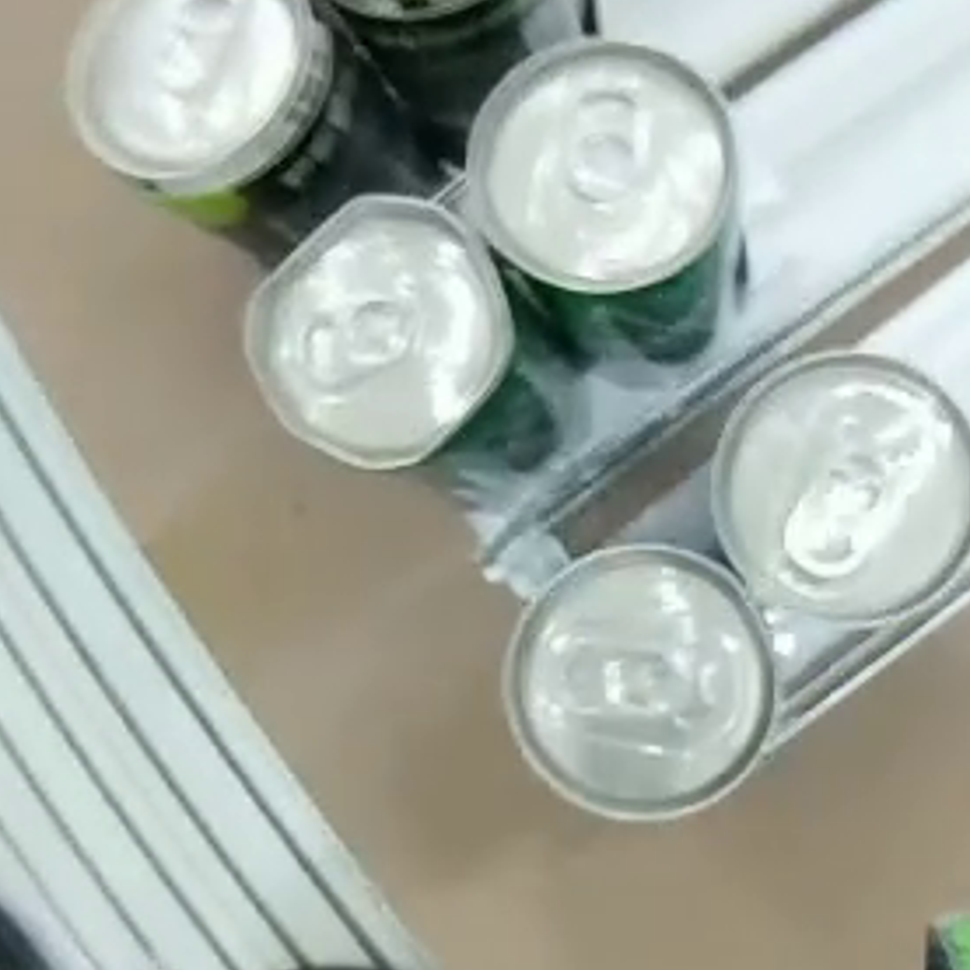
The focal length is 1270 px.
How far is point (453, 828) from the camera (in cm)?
38.4
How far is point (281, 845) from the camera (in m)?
0.538
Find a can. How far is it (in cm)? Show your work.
Location: (642, 677)
Edge pixels: (506, 682), (775, 682)
Apparent size = 775 - 506 = 269 px
Physical size ~ 5.0 cm
Depth = focal length * physical size / apparent size = 1270 * 5.0 / 269 = 23.6 cm
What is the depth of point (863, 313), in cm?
36.0
